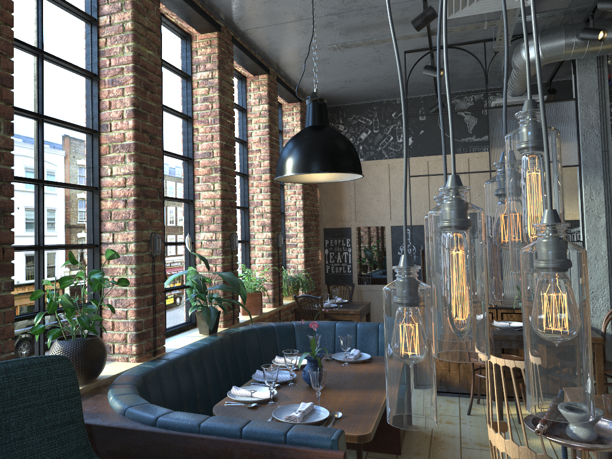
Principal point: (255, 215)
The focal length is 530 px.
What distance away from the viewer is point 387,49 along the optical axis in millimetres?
5109

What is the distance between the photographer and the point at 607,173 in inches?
177

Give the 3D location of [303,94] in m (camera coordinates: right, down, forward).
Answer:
(0.60, -1.53, 6.64)

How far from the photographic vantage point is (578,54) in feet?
13.6

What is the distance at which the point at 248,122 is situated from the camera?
17.9 feet

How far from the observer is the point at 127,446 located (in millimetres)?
2047

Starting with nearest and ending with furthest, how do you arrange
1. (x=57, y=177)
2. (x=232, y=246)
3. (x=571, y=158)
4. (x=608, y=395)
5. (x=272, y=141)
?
1. (x=608, y=395)
2. (x=57, y=177)
3. (x=232, y=246)
4. (x=571, y=158)
5. (x=272, y=141)

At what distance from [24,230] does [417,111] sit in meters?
5.49

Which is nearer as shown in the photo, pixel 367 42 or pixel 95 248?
pixel 95 248

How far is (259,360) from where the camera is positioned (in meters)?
4.06

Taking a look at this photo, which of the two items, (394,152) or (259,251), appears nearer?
(259,251)

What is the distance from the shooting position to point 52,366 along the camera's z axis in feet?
6.46

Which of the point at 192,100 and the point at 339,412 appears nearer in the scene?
the point at 339,412

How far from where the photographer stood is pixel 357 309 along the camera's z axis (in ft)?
18.8

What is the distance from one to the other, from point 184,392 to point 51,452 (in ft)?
4.14

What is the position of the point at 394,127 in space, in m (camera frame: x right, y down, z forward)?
(1.82, -1.16, 6.92)

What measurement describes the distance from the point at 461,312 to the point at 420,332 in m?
0.09

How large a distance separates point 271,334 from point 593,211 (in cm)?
296

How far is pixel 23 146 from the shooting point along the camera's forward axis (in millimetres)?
2655

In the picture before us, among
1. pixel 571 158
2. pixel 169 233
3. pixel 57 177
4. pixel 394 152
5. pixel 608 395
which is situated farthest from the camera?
pixel 394 152

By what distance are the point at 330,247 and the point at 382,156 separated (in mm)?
1393

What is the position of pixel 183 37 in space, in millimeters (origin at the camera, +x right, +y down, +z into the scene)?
(-596, -1461, 4323)

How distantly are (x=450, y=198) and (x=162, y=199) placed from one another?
8.93ft
